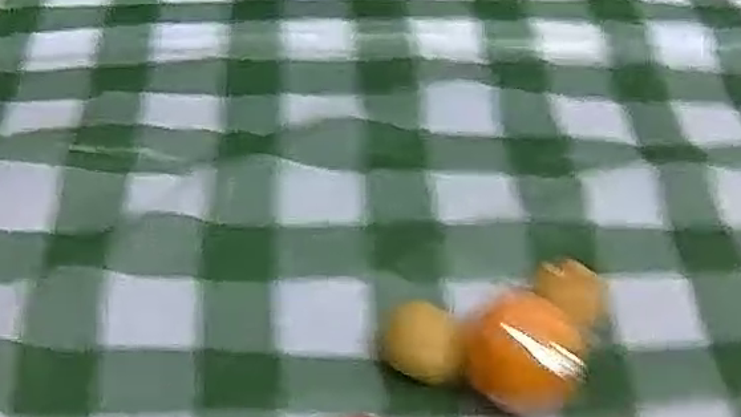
### Which do you think is wider in real life, the yellow fruit at <421, 344> or the orange fruit at <523, 356>?
orange fruit

### Horizontally speaking, does the orange fruit at <523, 356> need to move left or right to be in the middle of the image?
left

